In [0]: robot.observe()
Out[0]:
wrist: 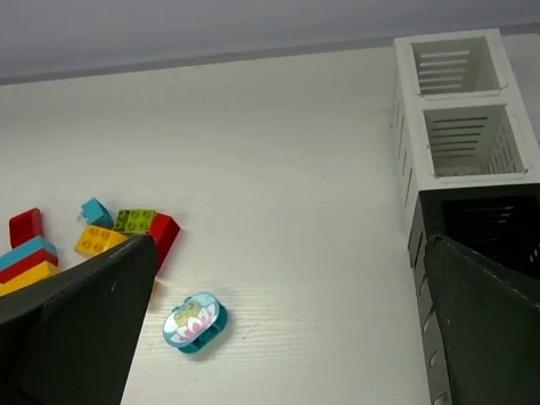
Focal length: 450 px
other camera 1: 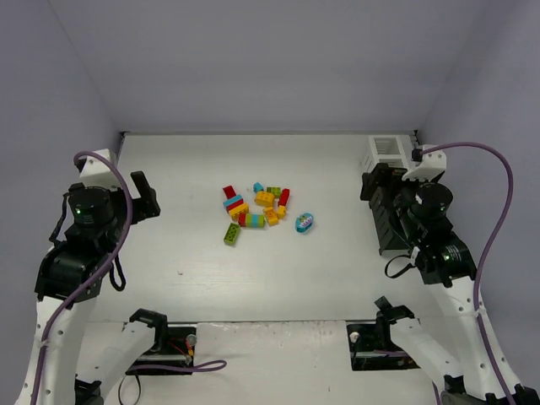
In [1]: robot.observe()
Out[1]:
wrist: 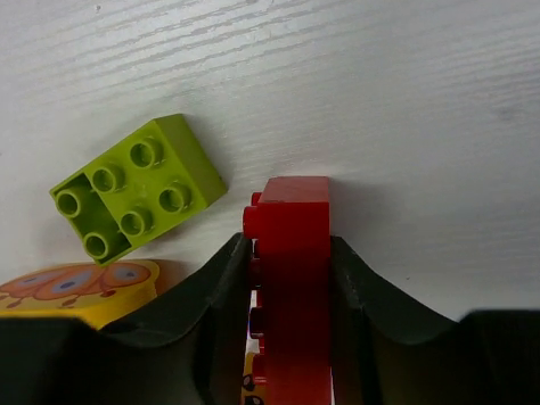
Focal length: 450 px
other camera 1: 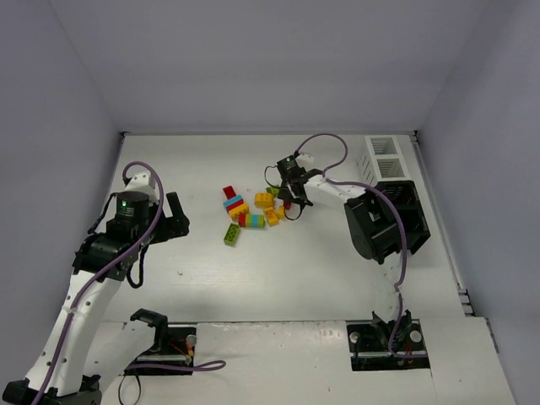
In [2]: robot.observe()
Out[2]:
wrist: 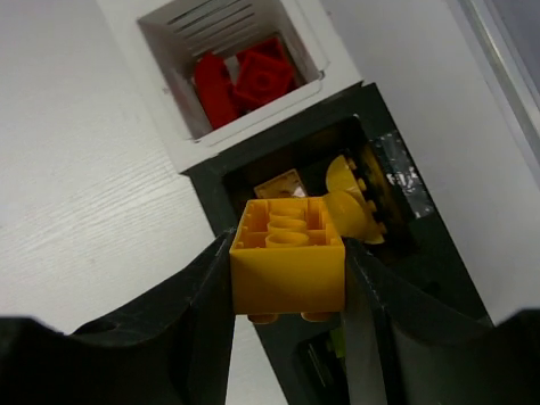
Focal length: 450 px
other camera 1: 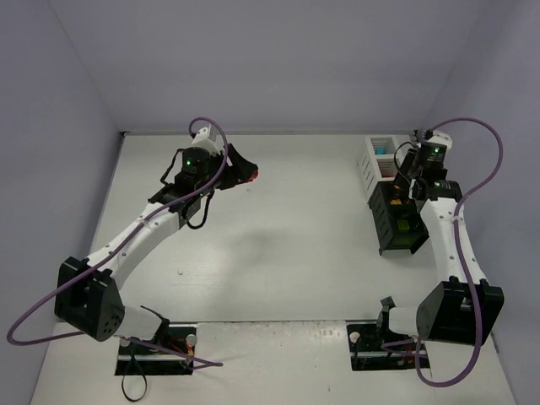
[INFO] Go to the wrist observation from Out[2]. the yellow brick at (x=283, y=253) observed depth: 12.6 cm.
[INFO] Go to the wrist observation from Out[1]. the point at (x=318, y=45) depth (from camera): 13.4 cm.
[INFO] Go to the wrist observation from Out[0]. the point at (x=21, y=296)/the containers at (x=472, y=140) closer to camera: The point at (x=21, y=296).
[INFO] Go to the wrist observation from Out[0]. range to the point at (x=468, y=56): 46.1 cm.
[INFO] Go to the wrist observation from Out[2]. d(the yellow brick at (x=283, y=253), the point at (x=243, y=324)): 24.3 cm.
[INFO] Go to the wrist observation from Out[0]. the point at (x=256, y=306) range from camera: 48.2 cm.
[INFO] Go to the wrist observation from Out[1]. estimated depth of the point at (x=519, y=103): 12.6 cm.
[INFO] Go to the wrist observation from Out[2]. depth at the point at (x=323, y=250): 12.6 cm.
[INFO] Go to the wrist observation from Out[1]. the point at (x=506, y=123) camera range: 12.8 cm.
